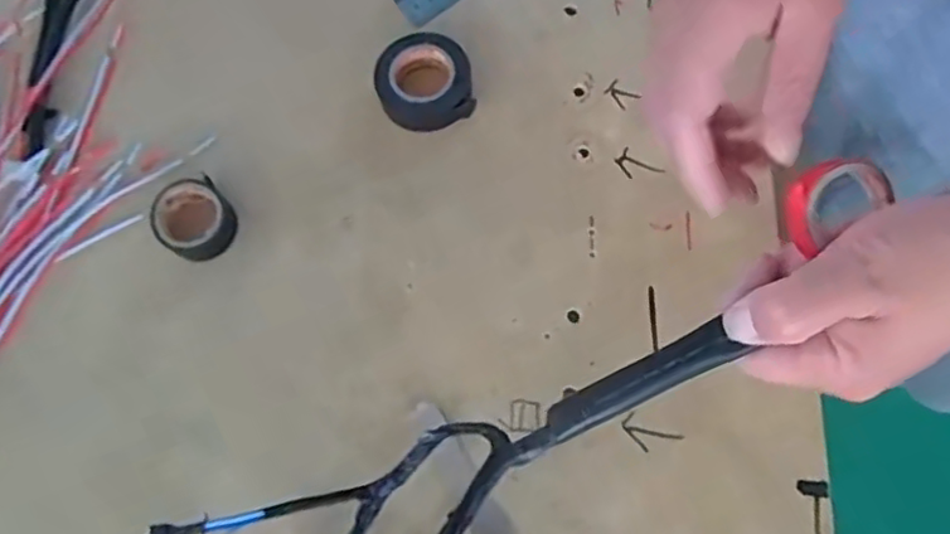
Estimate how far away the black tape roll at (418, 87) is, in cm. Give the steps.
Endpoints: (373, 81), (471, 81)
Actual size ≈ 5.7 cm
Apparent size = 471 - 373 = 98 px
Focal length ≈ 730 px
Depth = focal length × actual size / apparent size = 730 × 5.7 / 98 = 42.5 cm
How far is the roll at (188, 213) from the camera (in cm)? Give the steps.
Endpoints: (165, 186), (220, 254)
Actual size ≈ 4.9 cm
Apparent size = √((220 - 165)² + (254 - 186)²) = 87 px
Depth = focal length × actual size / apparent size = 730 × 4.9 / 87 = 41.1 cm
